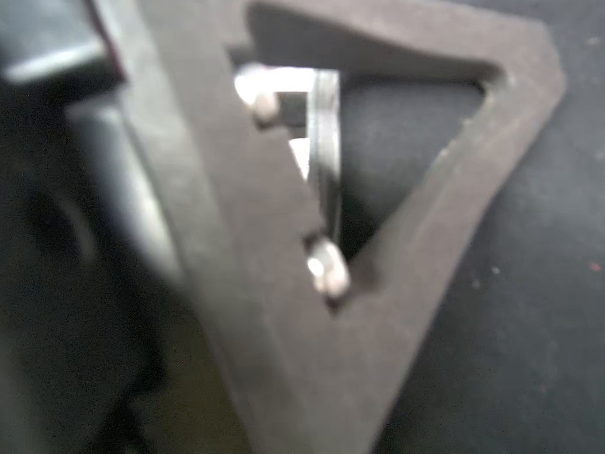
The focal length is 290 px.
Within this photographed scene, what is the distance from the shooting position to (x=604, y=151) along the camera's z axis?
0.07 m

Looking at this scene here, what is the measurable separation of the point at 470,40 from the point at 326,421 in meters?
0.08

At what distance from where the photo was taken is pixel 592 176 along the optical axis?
67mm

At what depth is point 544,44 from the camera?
73 mm

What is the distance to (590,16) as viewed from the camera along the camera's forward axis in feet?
0.23

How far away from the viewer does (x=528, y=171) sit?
2.83 inches

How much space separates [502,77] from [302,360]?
76 millimetres

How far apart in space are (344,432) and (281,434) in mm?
14

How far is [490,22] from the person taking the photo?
6.9cm

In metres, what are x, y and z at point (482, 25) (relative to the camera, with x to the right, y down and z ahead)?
(0.043, -0.045, 0.069)

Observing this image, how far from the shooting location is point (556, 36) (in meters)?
0.07

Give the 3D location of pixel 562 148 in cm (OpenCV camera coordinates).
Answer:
(6.2, -1.7, 7.0)

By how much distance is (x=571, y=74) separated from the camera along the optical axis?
7.1 cm

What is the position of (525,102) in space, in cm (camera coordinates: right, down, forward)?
(5.4, -2.8, 7.1)

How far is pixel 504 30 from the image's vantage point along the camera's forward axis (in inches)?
2.76
